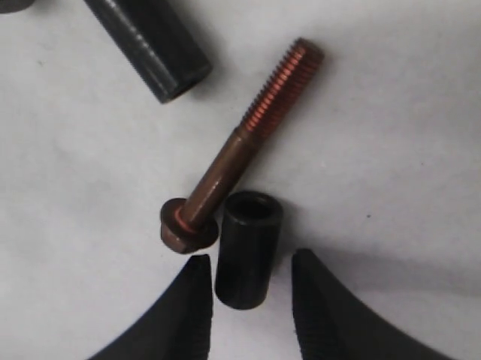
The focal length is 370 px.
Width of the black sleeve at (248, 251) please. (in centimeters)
1.6 cm
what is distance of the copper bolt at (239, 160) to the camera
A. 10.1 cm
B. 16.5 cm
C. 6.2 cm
A
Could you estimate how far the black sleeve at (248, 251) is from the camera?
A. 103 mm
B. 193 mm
A
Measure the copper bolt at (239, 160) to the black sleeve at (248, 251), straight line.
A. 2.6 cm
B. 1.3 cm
A
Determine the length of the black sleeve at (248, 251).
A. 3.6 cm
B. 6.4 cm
A
